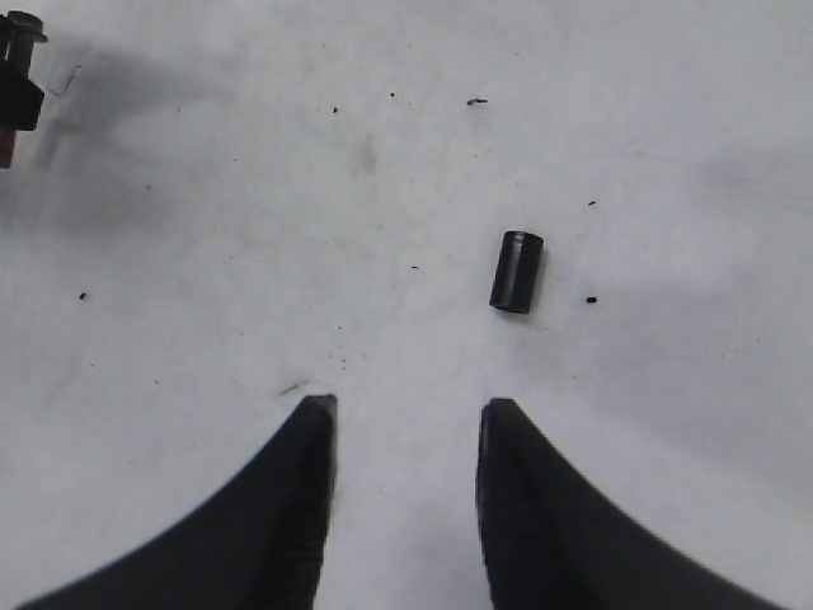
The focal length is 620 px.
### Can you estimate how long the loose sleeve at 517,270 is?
Approximately 3.6 cm.

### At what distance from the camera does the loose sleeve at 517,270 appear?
Approximately 27.3 cm.

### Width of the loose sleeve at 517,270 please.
Approximately 1.9 cm.

